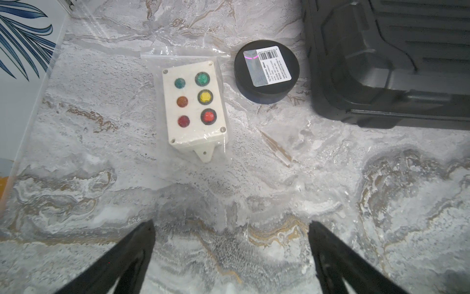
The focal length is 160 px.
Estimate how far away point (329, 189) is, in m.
0.178
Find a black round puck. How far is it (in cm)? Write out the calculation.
Location: (266, 75)
Edge pixels: (234, 72), (299, 72)
Span in the image = 299 - 234 = 65 px
Actual span ~ 8.0 cm
Distance = focal length * actual span / span in the image = 160 * 8.0 / 65 = 19.7 cm
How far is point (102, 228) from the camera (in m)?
0.164
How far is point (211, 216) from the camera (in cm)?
16.8
